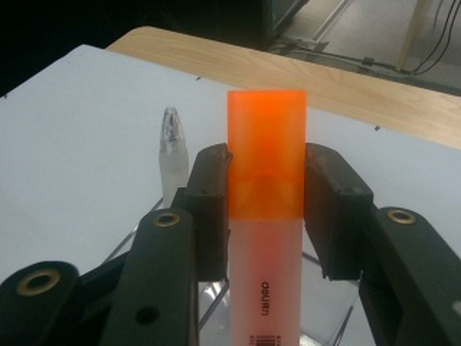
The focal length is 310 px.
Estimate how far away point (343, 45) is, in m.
1.62
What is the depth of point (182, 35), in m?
0.47
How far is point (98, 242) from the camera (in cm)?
23.8
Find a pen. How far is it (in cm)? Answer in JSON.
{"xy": [172, 152], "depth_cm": 11.7}
